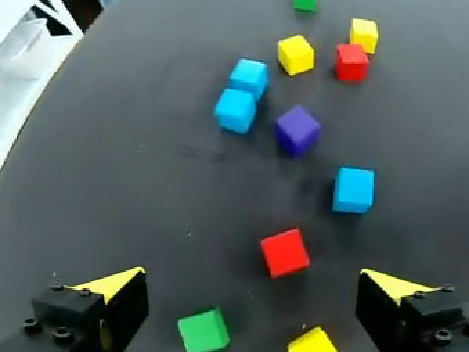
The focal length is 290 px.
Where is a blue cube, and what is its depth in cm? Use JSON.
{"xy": [353, 194], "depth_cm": 22.9}
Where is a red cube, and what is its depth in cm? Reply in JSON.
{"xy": [285, 251], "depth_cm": 21.8}
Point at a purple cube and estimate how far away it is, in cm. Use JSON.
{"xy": [298, 129], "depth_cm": 25.9}
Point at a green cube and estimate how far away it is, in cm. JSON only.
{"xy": [205, 334], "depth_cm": 19.7}
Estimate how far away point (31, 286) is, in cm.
25.0
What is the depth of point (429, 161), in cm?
26.2
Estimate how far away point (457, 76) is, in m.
0.301
